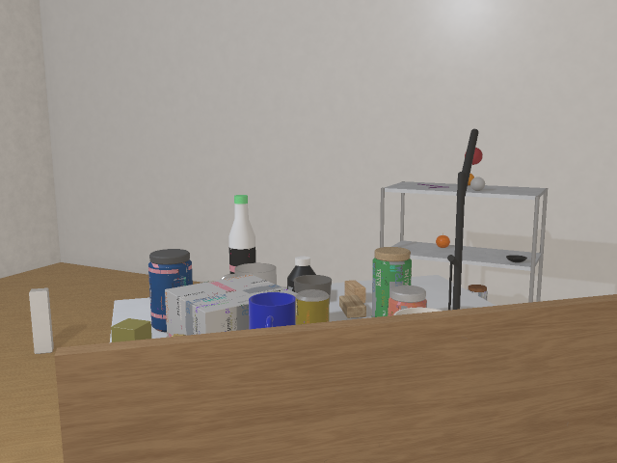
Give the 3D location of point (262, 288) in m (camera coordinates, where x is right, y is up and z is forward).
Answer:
(-0.085, -0.106, 1.148)

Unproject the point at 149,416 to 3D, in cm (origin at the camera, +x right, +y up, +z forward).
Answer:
(-14.6, -16.9, 57.0)

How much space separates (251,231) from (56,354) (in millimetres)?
864

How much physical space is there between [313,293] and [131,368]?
449 mm

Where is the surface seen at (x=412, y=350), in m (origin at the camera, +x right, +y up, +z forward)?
(0.105, -0.121, 0.631)

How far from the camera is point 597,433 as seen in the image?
0.715 metres

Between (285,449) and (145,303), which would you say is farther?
(145,303)

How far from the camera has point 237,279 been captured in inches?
47.87

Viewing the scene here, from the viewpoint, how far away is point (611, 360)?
2.301 ft

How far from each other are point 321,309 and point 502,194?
1643 millimetres

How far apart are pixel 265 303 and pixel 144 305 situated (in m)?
0.417

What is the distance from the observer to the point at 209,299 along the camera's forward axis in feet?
3.558

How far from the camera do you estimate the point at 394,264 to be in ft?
3.877

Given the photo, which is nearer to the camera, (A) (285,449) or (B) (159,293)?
(A) (285,449)

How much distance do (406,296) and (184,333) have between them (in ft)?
1.296

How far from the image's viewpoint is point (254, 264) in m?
1.392

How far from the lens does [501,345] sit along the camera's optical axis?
0.658m

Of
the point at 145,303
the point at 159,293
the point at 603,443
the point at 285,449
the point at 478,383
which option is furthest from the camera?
the point at 145,303

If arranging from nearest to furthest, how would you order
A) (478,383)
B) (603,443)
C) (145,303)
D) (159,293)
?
(478,383) < (603,443) < (159,293) < (145,303)

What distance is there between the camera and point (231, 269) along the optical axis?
1.403m

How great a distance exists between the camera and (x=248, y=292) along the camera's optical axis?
1124 millimetres

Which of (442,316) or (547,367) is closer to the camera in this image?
(442,316)

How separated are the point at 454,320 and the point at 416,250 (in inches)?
82.37
